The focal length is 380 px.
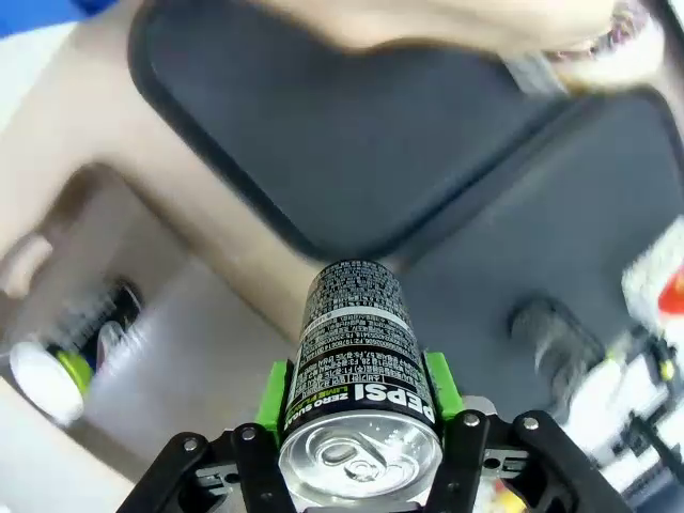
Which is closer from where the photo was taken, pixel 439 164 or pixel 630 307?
pixel 439 164

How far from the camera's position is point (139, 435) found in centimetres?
34.1

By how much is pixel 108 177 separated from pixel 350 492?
26.3 centimetres

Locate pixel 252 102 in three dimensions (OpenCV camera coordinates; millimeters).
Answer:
(-65, -116, 235)

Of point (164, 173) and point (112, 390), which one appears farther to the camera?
point (112, 390)

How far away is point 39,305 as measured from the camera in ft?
0.892

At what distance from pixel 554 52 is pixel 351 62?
131 mm

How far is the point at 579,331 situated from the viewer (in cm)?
25.6

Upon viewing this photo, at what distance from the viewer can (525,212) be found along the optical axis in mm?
285

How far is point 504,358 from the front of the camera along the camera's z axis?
1.124 feet

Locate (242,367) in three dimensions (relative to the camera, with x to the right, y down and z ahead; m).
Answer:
(-0.092, 0.077, 0.315)

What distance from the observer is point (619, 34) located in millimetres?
151

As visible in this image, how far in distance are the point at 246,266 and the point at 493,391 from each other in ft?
0.870

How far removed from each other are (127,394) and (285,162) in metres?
0.264

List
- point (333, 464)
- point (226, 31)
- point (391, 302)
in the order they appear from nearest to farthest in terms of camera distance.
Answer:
1. point (333, 464)
2. point (391, 302)
3. point (226, 31)

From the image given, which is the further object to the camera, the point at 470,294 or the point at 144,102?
the point at 470,294

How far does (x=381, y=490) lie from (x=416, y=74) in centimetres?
24.5

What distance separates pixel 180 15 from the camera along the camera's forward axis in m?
0.203

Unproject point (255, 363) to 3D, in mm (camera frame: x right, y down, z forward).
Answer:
(-79, 74, 315)

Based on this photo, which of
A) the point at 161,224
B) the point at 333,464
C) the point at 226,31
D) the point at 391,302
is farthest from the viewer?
the point at 161,224

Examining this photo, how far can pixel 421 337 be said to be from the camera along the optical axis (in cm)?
32.1

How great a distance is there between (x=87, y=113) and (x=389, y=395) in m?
0.282

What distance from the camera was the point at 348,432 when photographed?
9.7 cm
